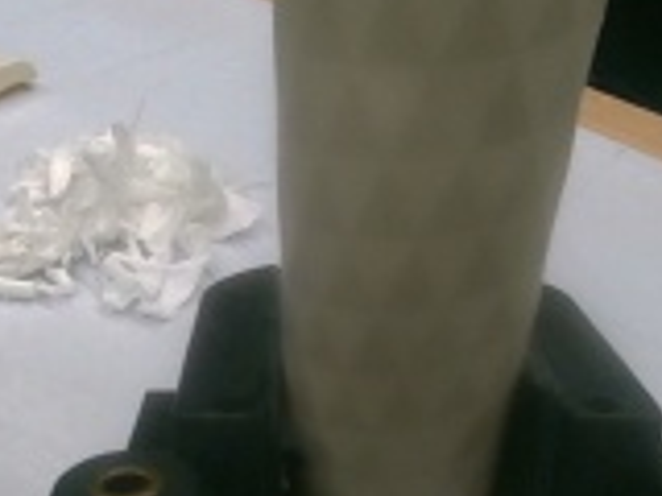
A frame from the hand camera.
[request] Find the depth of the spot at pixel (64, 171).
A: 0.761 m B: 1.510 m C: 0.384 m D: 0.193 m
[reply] C
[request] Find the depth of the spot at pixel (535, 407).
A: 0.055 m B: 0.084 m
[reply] B
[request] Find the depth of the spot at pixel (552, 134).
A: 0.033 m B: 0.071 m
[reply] B
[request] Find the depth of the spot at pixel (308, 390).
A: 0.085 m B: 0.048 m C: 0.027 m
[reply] A
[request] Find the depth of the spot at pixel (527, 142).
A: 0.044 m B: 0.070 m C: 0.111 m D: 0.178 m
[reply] B
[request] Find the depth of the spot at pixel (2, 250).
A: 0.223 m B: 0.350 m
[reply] B
